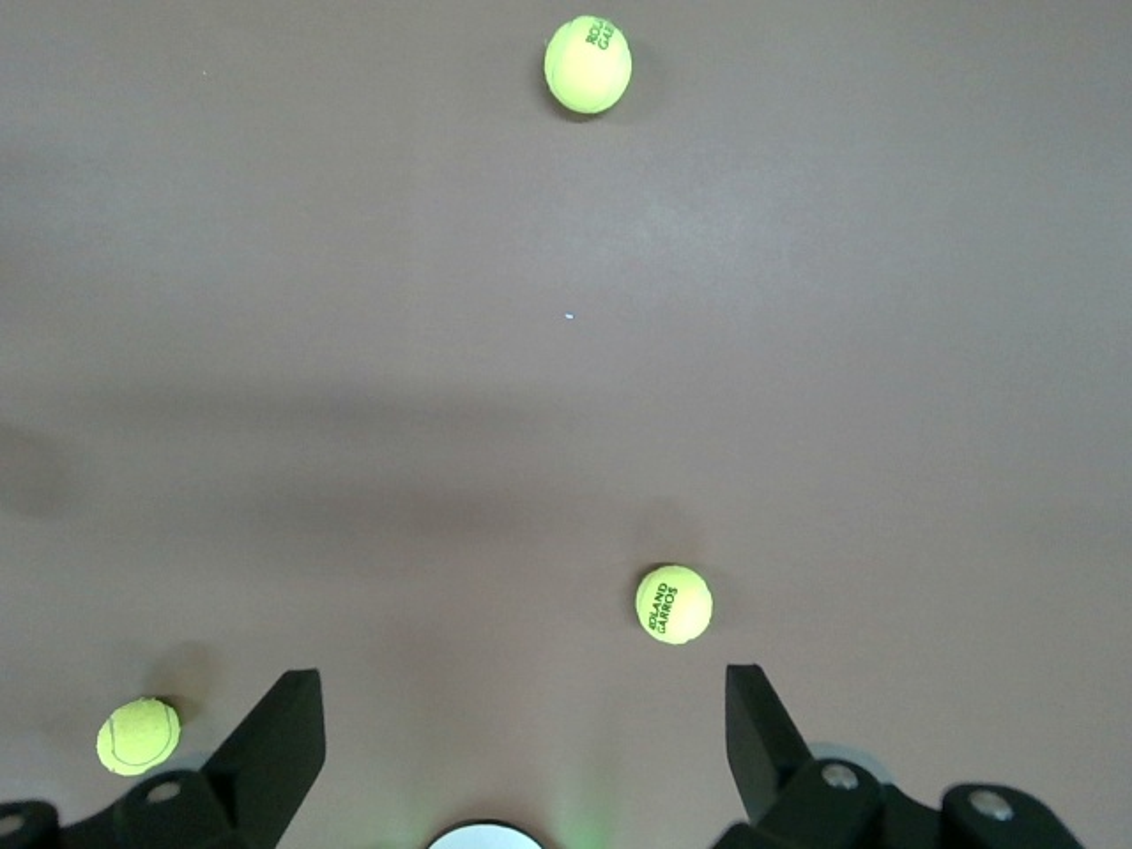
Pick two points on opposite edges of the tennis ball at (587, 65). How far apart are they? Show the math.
Actual size ≈ 6.6 cm
Opposite edges: (545, 65), (630, 65)
Size in the image = 630 − 545 = 85 px
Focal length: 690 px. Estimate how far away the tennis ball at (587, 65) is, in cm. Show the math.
Distance = focal length × actual size ÷ size in the image = 690 × 6.6 ÷ 85 = 53.6 cm
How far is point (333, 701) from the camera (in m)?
0.674
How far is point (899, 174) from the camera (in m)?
0.585
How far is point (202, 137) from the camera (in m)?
0.578
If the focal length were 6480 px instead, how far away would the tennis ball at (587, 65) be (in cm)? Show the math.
Distance = focal length × actual size ÷ size in the image = 6480 × 6.6 ÷ 85 = 503.2 cm
